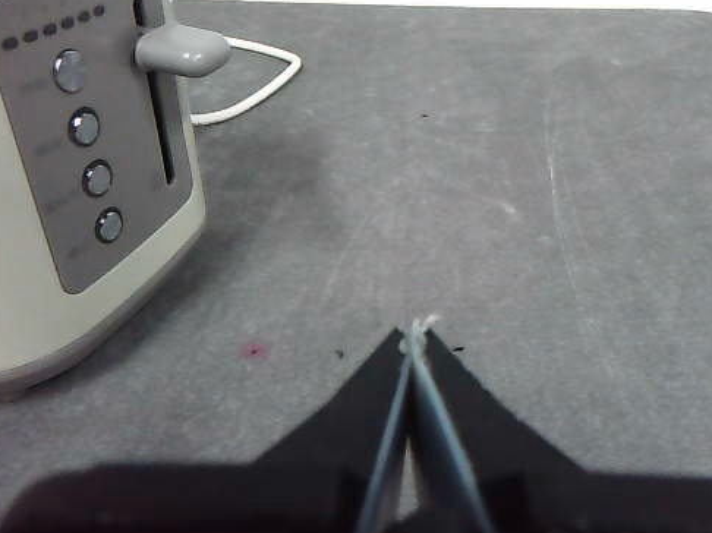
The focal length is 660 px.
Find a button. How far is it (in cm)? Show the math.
Pixel: (71, 72)
Edges: (69, 50), (69, 92)
Apparent size = 92 - 50 = 42 px
True size ~ 1.4 cm
Depth = focal length * true size / apparent size = 660 * 1.4 / 42 = 22.0 cm
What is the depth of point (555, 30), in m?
0.686
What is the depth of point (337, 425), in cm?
8.9
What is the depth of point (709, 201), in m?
0.407
